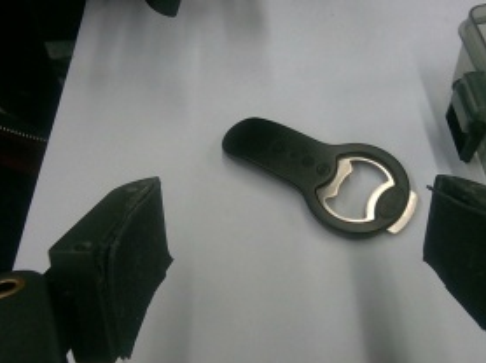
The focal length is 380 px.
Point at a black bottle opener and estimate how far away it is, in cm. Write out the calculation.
Location: (312, 163)
Edge pixels: (233, 128), (410, 216)
Size in pixels = √((410 − 233)² + (216 − 128)²) = 198 px
True size ≈ 9.7 cm
Distance from the camera = focal length × true size ÷ size in pixels = 380 × 9.7 ÷ 198 = 18.6 cm
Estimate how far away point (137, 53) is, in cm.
26.1
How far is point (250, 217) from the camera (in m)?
0.180
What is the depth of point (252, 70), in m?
0.230
